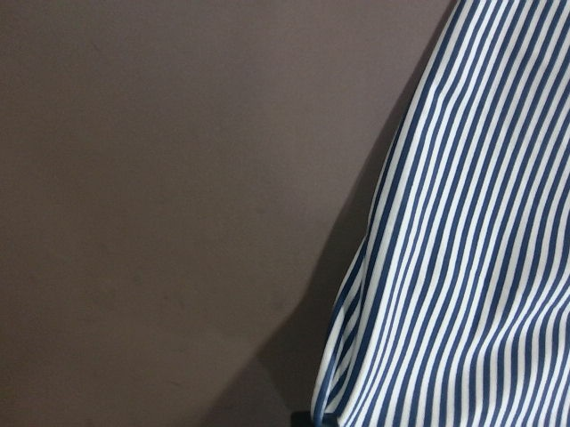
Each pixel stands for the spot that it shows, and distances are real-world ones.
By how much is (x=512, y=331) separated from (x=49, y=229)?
219 millimetres

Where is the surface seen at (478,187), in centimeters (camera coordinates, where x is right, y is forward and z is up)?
(9.2, 19.7, 1.4)

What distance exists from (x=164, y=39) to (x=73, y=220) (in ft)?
0.313

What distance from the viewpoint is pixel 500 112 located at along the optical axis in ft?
0.670

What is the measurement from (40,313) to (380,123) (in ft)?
0.599

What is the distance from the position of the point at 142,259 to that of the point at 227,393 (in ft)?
0.243

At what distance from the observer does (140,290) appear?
192mm

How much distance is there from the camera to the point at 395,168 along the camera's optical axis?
19.7cm

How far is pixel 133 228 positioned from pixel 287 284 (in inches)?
3.01

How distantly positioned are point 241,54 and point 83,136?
8.4 cm

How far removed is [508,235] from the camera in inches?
7.70

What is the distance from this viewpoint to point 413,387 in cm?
18.6

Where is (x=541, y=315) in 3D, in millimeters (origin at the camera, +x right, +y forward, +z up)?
(120, 193, -47)

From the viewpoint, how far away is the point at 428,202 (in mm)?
193

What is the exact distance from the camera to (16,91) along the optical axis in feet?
0.631

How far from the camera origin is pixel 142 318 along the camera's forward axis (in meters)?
0.191

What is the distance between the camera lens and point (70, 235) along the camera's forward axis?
7.52 inches

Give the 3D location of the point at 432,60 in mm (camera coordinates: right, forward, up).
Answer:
(73, 204, 77)
